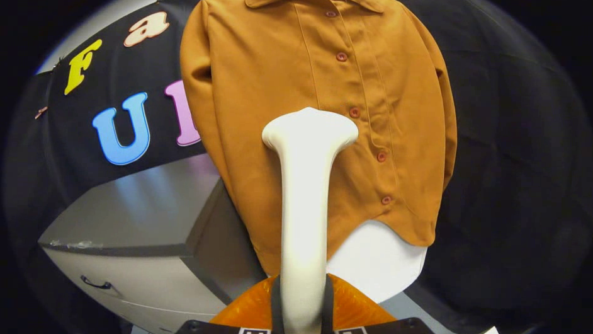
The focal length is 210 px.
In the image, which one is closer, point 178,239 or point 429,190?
point 178,239

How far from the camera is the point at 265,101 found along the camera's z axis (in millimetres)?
279

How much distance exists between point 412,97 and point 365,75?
97 mm

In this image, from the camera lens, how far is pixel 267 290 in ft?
0.346

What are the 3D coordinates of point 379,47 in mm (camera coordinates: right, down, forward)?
(134, -236, 270)

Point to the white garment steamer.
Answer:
(306,207)

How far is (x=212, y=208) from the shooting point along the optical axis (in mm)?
230

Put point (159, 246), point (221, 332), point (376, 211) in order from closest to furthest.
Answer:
1. point (221, 332)
2. point (159, 246)
3. point (376, 211)

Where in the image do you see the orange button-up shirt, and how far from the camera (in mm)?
(299, 81), 277 mm

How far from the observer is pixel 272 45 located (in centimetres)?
25.9

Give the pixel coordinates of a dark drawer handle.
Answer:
[95, 283]

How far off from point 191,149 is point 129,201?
0.577m

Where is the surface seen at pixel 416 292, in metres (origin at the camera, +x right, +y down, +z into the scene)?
(0.699, 0.810, 0.826)

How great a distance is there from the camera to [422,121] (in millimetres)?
307

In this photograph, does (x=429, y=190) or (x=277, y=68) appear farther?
(x=429, y=190)

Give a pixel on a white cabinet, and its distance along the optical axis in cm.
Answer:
[148, 252], 14.6 cm

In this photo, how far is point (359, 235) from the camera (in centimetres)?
32.1

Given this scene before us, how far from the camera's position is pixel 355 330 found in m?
0.056

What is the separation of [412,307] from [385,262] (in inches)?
38.46

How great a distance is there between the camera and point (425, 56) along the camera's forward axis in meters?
0.274

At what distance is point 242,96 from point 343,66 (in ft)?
0.512
